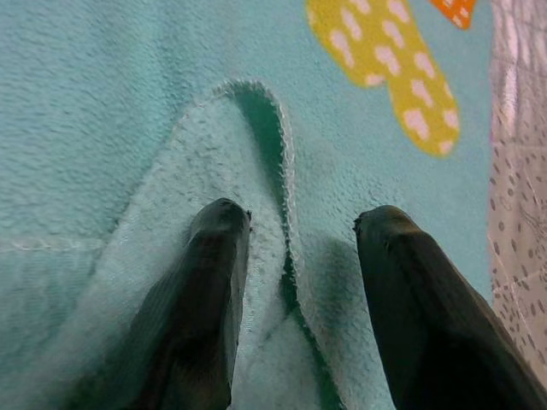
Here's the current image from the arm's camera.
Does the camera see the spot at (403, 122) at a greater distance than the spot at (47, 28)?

yes

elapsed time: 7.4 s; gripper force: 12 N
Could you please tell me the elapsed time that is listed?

The elapsed time is 7.4 s.

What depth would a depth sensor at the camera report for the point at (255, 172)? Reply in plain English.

About 11.1 cm from the camera.

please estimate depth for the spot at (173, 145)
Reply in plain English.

Looks like 9.8 cm.

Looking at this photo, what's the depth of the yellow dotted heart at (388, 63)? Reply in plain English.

18.7 cm from the camera.

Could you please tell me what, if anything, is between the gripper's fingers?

A fold of turquoise fabric.

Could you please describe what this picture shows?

Two dark gripper fingers are positioned over a raised fold of soft turquoise fabric decorated with a yellow shape with pale spots, with a pale patterned surface on the right.

